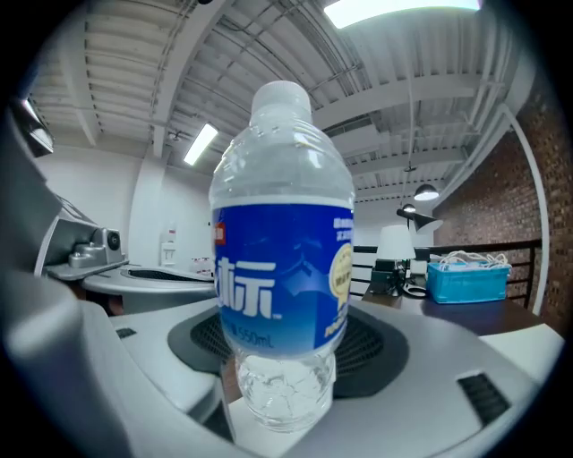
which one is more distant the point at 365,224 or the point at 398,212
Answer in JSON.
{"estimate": "point at 365,224"}
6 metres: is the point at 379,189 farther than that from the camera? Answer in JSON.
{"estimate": false}
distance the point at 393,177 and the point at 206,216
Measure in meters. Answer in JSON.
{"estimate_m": 5.06}
